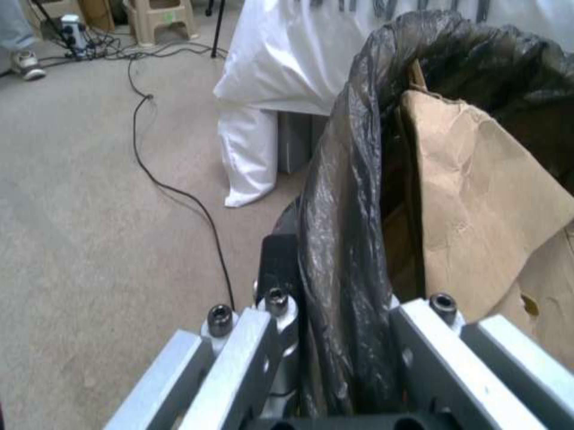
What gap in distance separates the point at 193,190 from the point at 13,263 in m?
0.451

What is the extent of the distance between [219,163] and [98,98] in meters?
0.746

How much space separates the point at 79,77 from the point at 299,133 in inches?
50.27

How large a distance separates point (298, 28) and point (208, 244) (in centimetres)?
45.8

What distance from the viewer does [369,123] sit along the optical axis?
12.9cm

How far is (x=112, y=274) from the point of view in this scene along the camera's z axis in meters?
0.690

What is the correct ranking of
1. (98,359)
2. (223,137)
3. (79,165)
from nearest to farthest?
(98,359)
(223,137)
(79,165)

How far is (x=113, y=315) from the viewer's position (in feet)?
2.034

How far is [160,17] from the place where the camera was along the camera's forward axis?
1.811 metres

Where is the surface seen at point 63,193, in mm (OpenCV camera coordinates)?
(-684, -57, 880)

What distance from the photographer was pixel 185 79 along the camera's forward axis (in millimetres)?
1480

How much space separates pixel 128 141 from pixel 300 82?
0.717m

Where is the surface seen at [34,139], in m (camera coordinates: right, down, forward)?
(-0.943, -0.223, 1.076)

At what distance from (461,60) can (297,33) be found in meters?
0.595

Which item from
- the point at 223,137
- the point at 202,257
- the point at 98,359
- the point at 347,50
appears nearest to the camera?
the point at 98,359

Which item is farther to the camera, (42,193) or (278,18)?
(42,193)

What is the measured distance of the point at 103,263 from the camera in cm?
71.1

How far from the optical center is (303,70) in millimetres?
714

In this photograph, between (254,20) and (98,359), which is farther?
(254,20)

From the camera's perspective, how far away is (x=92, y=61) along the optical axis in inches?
63.69

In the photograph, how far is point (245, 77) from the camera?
0.758 m

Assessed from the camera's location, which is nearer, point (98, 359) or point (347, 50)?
point (98, 359)

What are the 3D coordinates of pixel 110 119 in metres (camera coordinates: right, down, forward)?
(-0.729, -0.308, 1.192)
